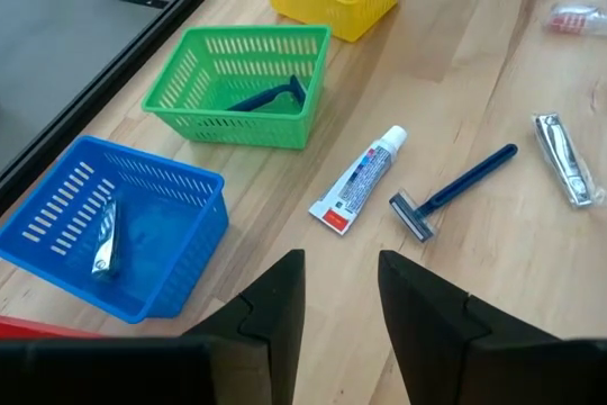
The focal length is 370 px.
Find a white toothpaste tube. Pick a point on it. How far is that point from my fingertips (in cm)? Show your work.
Where the fingertips would meet: pixel (344, 269), depth ~ 11.0 cm
White toothpaste tube: pixel (336, 208), depth ~ 29.0 cm
Forward = object depth - fingertip depth = 29.0 - 11.0 = 18.0 cm
Right of the fingertips ~ 1.0 cm
Down from the fingertips ~ -1.7 cm
Total distance = sqrt(forward**2 + right**2 + down**2) = sqrt(18.0**2 + 1.0**2 + (-1.7)**2) = 18.1 cm
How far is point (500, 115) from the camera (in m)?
0.32
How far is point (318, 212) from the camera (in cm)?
29.4
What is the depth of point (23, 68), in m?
2.04
